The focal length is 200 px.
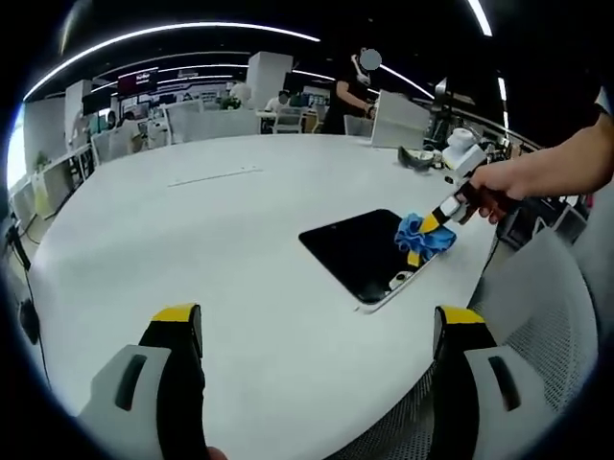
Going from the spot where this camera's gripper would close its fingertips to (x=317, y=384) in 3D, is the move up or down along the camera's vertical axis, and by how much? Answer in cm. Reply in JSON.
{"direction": "down", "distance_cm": 9.8}

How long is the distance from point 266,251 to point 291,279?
0.220ft

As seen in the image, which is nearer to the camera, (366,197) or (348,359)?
(348,359)

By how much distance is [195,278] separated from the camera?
0.24 metres

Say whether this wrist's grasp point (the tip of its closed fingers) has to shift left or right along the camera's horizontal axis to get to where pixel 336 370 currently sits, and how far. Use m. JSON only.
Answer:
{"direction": "right", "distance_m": 0.024}

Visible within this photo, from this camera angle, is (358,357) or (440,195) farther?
(440,195)

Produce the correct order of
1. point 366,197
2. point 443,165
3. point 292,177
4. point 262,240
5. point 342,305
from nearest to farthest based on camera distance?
point 342,305 < point 262,240 < point 366,197 < point 292,177 < point 443,165

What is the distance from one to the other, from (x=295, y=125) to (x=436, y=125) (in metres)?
2.98

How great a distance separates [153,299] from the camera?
0.648 ft

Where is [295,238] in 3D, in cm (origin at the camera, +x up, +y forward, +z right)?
(-1.3, 34.1, -3.3)

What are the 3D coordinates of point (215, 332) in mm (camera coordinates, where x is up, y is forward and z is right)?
(-113, 186, -110)

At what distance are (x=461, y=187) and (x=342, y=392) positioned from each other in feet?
1.05

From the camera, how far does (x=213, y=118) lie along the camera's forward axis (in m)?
1.14

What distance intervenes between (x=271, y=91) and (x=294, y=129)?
1.87 metres

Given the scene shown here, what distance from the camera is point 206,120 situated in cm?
113.8

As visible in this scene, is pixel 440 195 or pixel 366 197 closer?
pixel 366 197

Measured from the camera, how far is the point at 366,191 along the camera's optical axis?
1.774 ft

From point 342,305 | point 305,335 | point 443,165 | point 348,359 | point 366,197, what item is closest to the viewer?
point 348,359

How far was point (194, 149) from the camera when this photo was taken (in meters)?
0.84

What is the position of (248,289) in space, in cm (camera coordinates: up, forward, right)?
(-7.6, 24.2, -8.4)

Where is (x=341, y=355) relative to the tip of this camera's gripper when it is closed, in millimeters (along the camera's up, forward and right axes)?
(-80, 60, 30)

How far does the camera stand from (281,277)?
26.7 centimetres

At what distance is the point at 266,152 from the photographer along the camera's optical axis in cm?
80.3

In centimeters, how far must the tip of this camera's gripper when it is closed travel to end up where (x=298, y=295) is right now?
12.7

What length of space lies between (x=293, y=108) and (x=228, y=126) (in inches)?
118.83

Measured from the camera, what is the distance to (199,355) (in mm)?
75

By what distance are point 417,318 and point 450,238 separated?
158 mm
